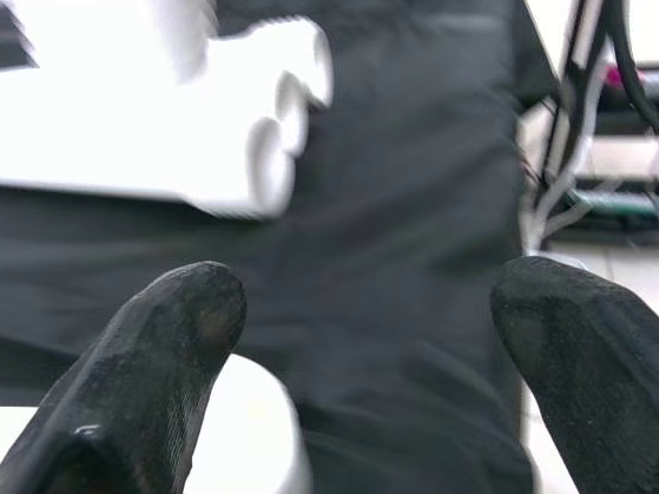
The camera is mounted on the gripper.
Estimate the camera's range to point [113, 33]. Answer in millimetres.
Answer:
Around 203 millimetres
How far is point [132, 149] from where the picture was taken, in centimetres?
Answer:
Around 20.8 centimetres
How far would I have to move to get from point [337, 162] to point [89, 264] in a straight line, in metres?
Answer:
Around 0.125 metres
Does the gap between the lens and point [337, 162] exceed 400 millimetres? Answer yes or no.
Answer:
No
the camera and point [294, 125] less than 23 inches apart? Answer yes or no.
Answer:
Yes
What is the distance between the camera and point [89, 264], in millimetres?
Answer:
Around 201 millimetres
